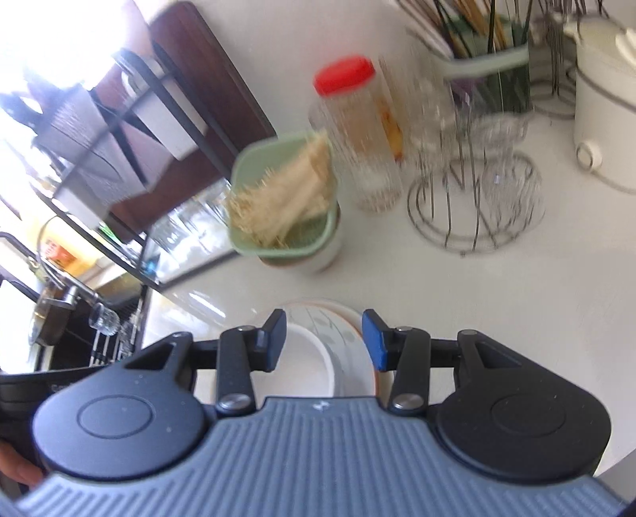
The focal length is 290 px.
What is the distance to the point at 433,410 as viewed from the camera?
0.05 m

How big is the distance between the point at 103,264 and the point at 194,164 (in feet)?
1.99

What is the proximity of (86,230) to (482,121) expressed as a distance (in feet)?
1.94

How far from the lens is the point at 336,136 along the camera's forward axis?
36.9 cm

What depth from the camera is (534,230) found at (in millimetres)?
284

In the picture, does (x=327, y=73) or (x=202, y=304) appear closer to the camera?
(x=327, y=73)

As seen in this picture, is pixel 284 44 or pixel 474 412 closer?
pixel 474 412

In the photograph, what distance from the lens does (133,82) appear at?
257mm

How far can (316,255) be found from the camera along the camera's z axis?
320mm

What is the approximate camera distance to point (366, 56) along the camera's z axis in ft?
1.30

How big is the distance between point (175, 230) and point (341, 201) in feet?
1.03

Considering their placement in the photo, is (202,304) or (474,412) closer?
(474,412)

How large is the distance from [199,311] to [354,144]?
34.7 centimetres

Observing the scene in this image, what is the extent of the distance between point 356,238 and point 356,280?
6.6 centimetres

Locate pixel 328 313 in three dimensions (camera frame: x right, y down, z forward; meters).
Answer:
(0.006, 0.069, 0.286)

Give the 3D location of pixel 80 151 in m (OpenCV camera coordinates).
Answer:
(-0.337, -0.129, 0.291)

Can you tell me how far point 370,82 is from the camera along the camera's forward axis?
0.35 m

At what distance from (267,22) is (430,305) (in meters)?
0.45

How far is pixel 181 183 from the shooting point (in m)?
0.43

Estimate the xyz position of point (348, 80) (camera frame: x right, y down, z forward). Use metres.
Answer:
(0.035, -0.220, 0.350)

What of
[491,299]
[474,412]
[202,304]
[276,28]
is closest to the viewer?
[474,412]

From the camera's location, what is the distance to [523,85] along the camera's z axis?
33.9 centimetres

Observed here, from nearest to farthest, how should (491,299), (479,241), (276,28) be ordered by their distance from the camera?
(491,299), (479,241), (276,28)
